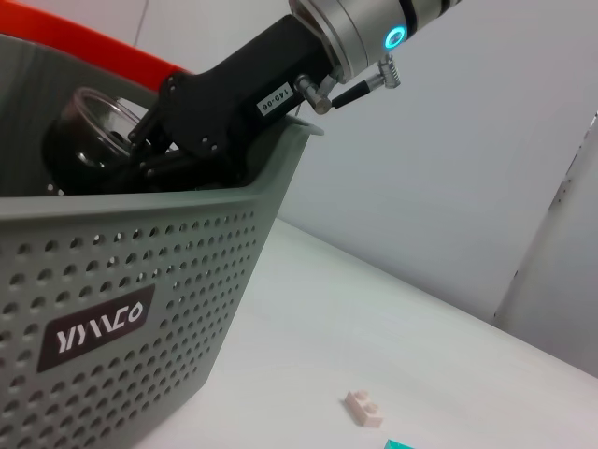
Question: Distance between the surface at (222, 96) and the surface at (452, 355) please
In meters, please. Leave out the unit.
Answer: 0.445

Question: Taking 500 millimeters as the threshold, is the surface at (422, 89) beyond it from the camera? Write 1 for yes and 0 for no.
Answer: 1

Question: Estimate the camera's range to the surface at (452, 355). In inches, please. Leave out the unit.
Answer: 24.8

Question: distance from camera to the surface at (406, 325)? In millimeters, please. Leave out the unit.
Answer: 669

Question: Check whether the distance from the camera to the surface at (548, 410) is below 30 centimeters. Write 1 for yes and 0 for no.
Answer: 0

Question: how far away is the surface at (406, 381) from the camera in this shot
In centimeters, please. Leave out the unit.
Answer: 52.6

